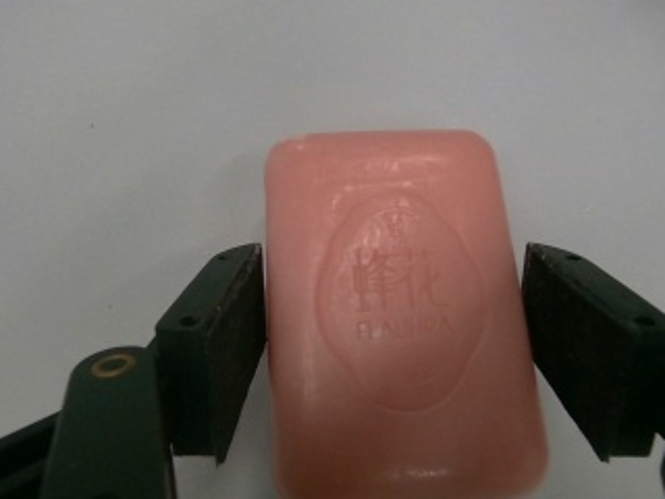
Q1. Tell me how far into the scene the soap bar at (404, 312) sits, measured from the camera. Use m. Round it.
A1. 0.08 meters

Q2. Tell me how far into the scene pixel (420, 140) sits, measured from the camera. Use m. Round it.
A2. 0.09 meters

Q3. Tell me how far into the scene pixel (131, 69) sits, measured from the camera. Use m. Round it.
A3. 0.13 meters

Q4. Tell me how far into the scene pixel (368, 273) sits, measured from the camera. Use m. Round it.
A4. 0.08 meters

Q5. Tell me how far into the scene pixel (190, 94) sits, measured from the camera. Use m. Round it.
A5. 0.13 meters

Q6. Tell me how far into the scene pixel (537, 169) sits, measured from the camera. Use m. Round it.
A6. 0.13 meters

